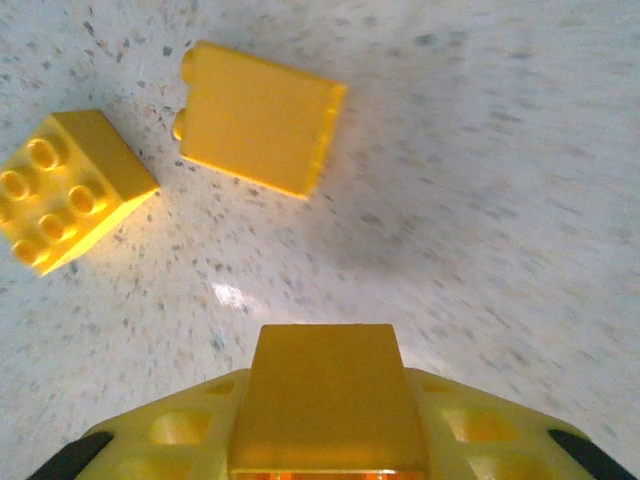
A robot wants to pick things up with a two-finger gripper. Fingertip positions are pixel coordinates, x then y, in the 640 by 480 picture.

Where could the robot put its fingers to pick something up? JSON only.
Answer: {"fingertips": [[241, 202], [282, 14]]}

